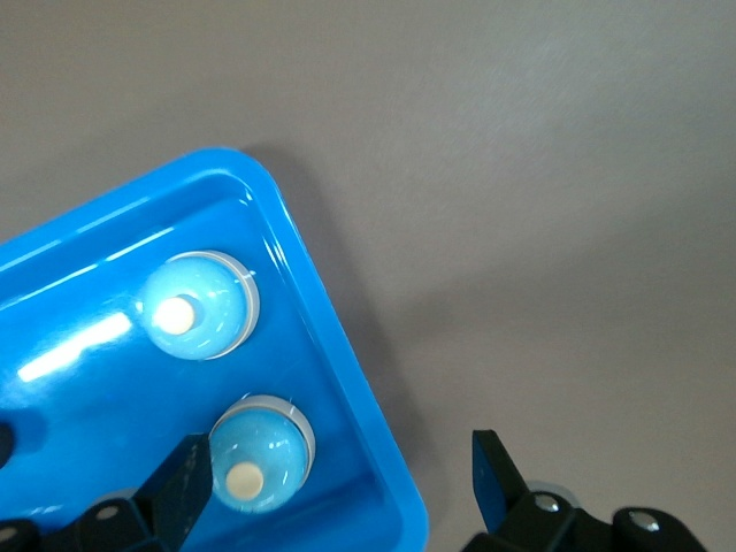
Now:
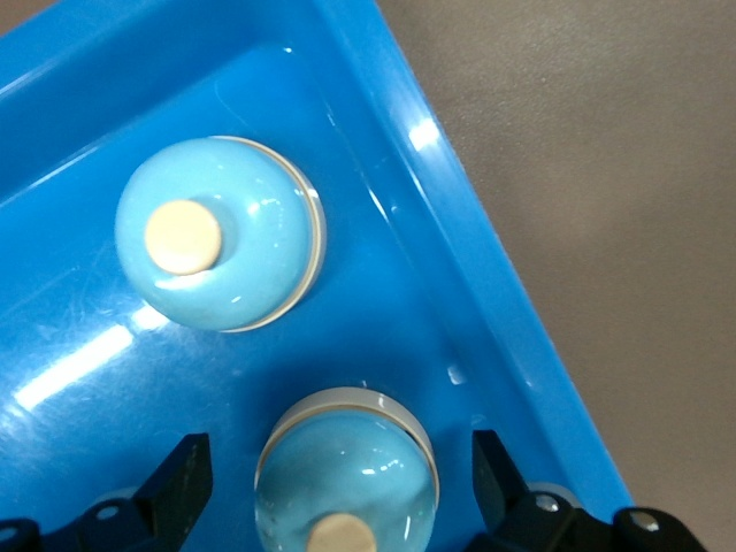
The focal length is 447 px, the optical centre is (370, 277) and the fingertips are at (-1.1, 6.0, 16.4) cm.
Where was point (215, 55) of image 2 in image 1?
[199, 204]
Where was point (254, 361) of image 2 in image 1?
[214, 377]
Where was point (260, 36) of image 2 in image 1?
[225, 195]
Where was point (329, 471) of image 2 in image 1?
[246, 441]
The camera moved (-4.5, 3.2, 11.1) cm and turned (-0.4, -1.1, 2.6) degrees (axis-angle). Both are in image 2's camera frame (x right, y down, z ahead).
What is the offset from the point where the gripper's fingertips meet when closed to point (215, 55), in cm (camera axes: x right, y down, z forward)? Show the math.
Same point in image 1: (199, 204)
Lens distortion: small
With the camera's turn undone = (199, 204) rotated by (0.4, 1.1, -2.6) degrees = (205, 209)
Shift in y = 209 - 55 = 154 px
Pixels from centre = 209 - 277 = -68 px
Depth = (focal length · move down - pixels from centre · move ahead) / shift = (447 · 3.2 - (-68) · 11.1) / 154 = (1430.4 - (-754.8)) / 154 = 2185.2 / 154 = 14.2 cm
Right of the camera = (x - centre x) · depth / focal length = (215 - 370) · 14.2 / 447 = -4.9 cm
Down from the camera = (y - centre y) · depth / focal length = (55 - 277) · 14.2 / 447 = -7.1 cm
From the fingertips = (right, down, depth) - fingertips = (-4.9, -7.1, 14.2) - (-1.1, 6.0, 16.4) = (-3.8, -13.1, -2.2) cm
Is that point where the fingertips would close? no
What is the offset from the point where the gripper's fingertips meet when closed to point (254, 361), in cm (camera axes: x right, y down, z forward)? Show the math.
Same point in image 1: (214, 377)
Lens distortion: small
With the camera's turn undone = (214, 377) rotated by (0.4, 1.1, -2.6) degrees = (228, 380)
Shift in x = 228 - 254 = -26 px
Pixels from centre = 228 - 370 = -142 px
Depth = (focal length · move right - pixels from centre · move ahead) / shift = (447 · (-4.5) - (-142) · 11.1) / (-26) = (-2011.5 - (-1576.2)) / (-26) = -435.3 / (-26) = 16.7 cm
Right of the camera = (x - centre x) · depth / focal length = (254 - 370) · 16.7 / 447 = -4.3 cm
Down from the camera = (y - centre y) · depth / focal length = (361 - 277) · 16.7 / 447 = 3.1 cm
From the fingertips = (right, down, depth) - fingertips = (-4.3, 3.1, 16.7) - (-1.1, 6.0, 16.4) = (-3.2, -2.9, 0.3) cm
Is that point where the fingertips would close? no
